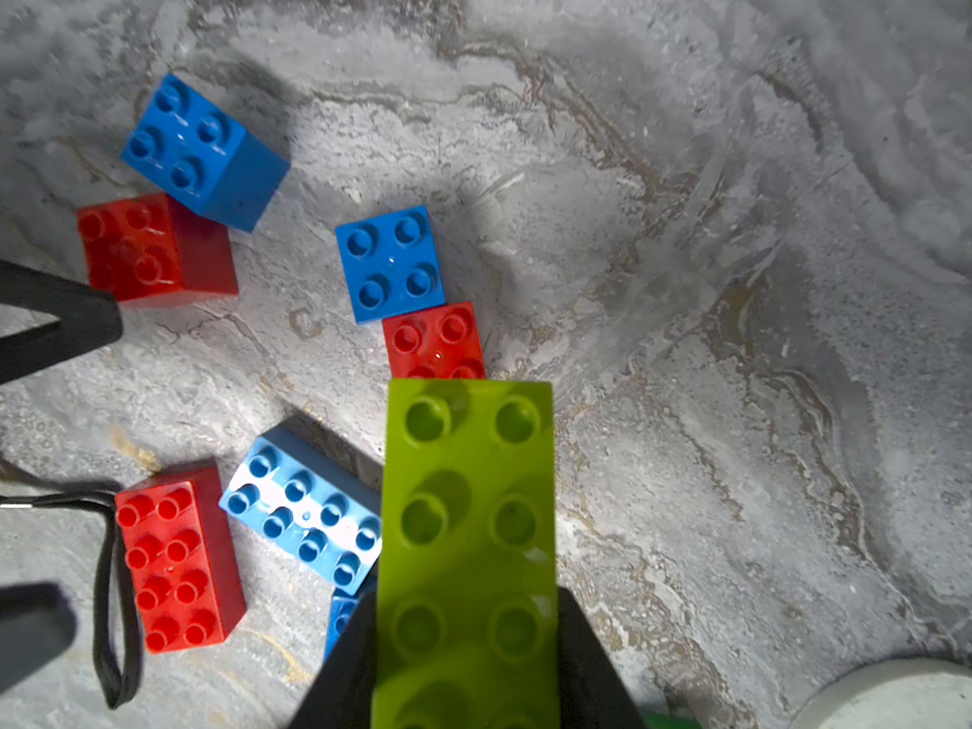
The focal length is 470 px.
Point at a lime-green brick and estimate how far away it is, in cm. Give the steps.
Location: (468, 581)
Edge pixels: (378, 579), (555, 579)
Apparent size = 555 - 378 = 177 px
Real size ~ 3.0 cm
Depth = focal length * real size / apparent size = 470 * 3.0 / 177 = 8.0 cm
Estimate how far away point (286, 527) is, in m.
0.181
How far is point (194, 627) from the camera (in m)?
0.187
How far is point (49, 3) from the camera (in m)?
0.188
